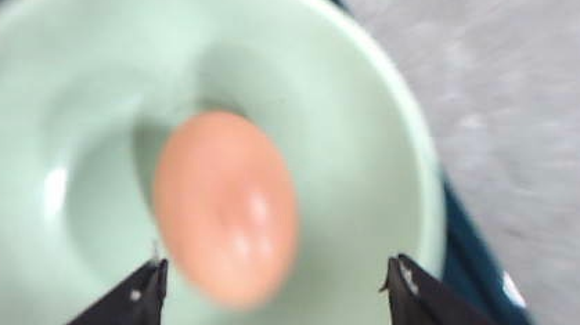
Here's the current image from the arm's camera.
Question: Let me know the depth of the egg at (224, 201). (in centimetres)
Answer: 19.5 cm

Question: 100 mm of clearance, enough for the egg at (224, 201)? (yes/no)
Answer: yes

